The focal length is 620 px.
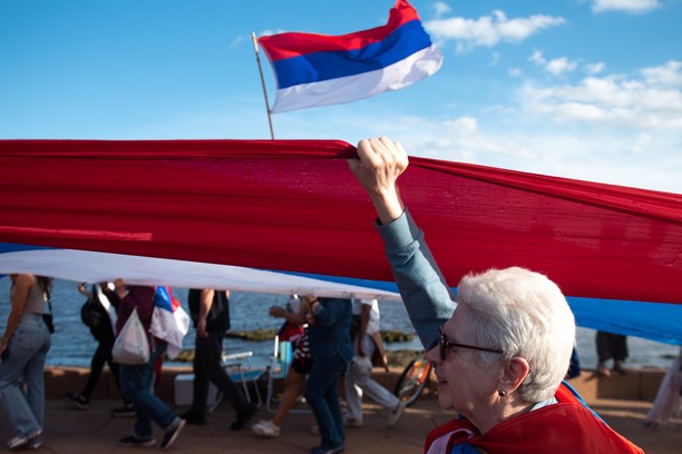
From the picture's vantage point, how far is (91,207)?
7.69 feet

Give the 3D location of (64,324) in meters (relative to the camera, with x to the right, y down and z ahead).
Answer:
(-14.15, 4.98, 31.04)

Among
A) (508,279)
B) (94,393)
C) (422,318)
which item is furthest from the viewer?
(94,393)

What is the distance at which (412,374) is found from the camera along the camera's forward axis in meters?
8.04

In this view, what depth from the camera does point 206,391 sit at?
22.8ft

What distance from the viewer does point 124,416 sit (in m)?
7.12

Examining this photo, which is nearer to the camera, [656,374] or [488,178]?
[488,178]

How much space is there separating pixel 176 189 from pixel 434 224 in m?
1.04

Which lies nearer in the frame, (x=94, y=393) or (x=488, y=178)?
(x=488, y=178)

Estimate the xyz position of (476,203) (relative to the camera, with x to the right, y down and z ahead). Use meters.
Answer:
(0.54, -0.10, 2.48)

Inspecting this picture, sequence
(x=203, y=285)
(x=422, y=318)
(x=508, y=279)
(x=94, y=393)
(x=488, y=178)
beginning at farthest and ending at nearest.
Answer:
(x=94, y=393), (x=203, y=285), (x=488, y=178), (x=422, y=318), (x=508, y=279)

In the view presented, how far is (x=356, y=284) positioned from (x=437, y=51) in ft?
12.9

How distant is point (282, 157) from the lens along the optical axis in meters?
2.24

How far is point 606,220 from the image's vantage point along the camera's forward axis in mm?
2484

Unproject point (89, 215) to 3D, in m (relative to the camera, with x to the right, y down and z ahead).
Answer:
(-0.97, -0.05, 2.37)

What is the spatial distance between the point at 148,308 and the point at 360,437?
2.62 metres

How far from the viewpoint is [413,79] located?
7294 millimetres

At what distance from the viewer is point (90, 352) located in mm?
21309

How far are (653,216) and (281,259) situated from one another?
150 centimetres

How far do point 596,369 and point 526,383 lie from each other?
7903 millimetres

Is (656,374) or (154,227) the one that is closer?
(154,227)

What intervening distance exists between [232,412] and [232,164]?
5853 mm

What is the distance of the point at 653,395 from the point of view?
8677mm
